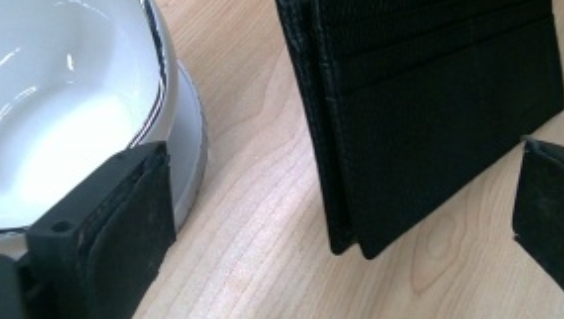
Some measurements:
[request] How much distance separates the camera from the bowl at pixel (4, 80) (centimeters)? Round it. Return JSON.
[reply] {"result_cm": 22}
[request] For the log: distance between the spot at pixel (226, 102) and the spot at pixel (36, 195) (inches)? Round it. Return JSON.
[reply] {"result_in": 4}
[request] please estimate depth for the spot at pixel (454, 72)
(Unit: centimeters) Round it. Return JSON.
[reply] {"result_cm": 17}
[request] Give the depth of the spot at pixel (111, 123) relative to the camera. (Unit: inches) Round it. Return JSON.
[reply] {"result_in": 9}
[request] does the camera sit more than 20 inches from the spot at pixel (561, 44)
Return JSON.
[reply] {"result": false}
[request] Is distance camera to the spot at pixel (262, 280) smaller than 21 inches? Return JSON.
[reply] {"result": true}
